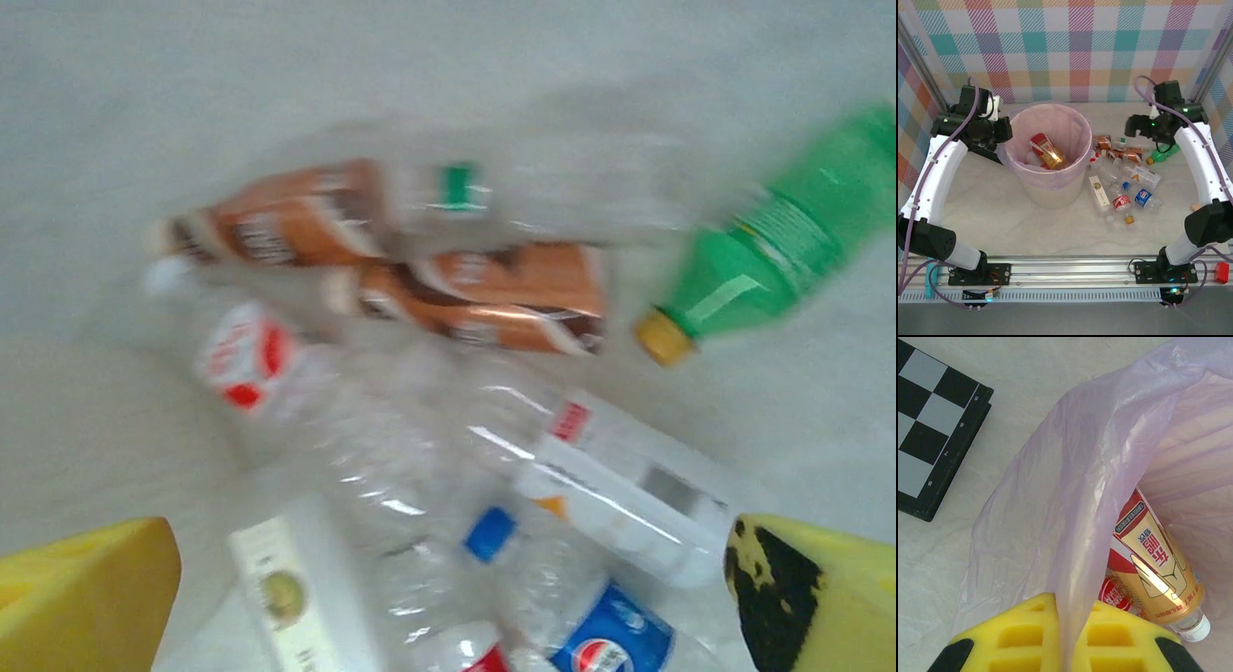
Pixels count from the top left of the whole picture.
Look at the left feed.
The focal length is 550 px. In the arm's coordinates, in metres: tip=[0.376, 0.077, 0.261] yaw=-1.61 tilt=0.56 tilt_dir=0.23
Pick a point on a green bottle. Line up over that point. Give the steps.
Green bottle: at (785, 236)
Going straight down, the gripper lands at: (515, 428)
Gap right in the image ≈ 0.130 m
Gap up in the image ≈ 0.094 m
Image right, in the arm's axes = (cos(yaw), sin(yaw)) = (cos(-1.61), sin(-1.61)) = (-0.039, -0.999)
Image up, in the arm's axes = (-sin(yaw), cos(yaw)) = (0.999, -0.039)
Move = gap right × image right + gap up × image up = 0.130 × (-0.039, -0.999) + 0.094 × (0.999, -0.039) = (0.089, -0.134) m
New position = tip + move = (0.376, 0.077) + (0.089, -0.134) = (0.465, -0.057) m
Distance to move = √(0.089² + (-0.134)²) = 0.161 m
Lined up before the move (within 0.02 m)? 0.161 ≥ 0.02, so no
